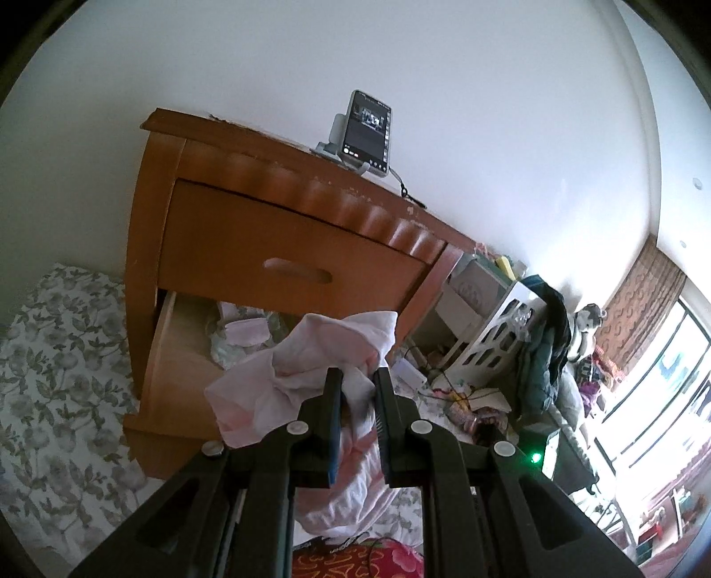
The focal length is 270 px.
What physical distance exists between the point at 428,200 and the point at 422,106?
295 mm

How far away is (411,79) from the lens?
0.53 m

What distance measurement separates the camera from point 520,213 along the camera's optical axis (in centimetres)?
92.2

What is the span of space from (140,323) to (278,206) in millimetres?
257

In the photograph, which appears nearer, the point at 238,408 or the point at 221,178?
the point at 238,408

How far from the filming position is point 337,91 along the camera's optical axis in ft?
1.67

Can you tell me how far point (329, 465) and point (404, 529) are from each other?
22.14 inches

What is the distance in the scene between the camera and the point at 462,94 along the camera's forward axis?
57.7 cm

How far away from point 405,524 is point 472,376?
0.68 meters

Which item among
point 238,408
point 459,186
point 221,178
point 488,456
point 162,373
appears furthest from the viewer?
point 459,186

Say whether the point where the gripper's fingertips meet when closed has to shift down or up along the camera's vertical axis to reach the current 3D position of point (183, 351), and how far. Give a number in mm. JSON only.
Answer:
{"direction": "down", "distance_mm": 34}

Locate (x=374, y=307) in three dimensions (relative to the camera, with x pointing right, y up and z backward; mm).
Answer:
(33, -4, -443)

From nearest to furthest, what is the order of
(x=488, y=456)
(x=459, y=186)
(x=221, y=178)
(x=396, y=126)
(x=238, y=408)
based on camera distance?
(x=488, y=456), (x=238, y=408), (x=221, y=178), (x=396, y=126), (x=459, y=186)

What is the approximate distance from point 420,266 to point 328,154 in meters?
0.22

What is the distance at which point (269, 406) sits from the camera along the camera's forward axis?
13.0 cm

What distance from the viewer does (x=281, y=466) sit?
0.203 ft

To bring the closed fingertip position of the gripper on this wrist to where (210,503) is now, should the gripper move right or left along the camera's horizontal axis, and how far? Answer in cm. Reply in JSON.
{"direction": "left", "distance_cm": 3.6}

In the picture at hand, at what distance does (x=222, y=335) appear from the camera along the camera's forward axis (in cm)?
40.0

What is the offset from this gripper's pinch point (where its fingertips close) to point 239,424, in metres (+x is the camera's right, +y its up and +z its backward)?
(-0.064, -0.032, -0.002)

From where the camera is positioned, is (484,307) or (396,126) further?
(484,307)

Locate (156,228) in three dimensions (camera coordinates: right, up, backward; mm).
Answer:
(-226, 88, -243)

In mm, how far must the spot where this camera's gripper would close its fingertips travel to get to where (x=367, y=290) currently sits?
291

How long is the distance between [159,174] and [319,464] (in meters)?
0.30

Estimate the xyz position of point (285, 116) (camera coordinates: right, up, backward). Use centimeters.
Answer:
(-16.1, 44.4, -51.3)

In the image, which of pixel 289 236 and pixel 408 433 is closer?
pixel 408 433

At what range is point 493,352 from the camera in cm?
96.4

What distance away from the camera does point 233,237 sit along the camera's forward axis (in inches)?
11.58
